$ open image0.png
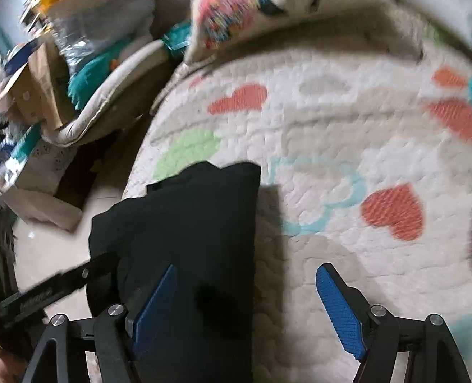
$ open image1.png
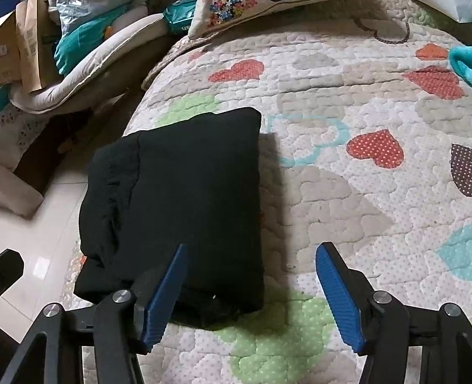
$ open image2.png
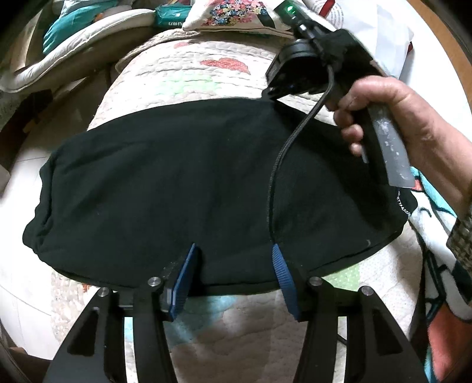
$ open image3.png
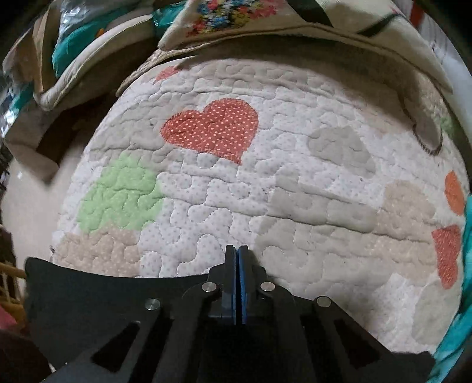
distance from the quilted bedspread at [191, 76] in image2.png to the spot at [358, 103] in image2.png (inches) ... 9.4
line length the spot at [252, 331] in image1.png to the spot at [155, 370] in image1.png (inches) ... 3.4
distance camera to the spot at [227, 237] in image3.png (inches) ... 5.0
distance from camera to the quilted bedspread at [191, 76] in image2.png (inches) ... 9.3
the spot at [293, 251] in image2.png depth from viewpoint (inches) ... 5.2
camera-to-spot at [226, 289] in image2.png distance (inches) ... 4.5
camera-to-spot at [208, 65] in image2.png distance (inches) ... 10.3
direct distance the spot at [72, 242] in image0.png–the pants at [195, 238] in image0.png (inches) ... 43.7
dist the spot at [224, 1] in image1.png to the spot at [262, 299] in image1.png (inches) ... 19.0
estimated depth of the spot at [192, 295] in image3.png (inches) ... 2.8
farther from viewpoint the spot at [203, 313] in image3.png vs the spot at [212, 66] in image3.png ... spot at [212, 66] in image3.png
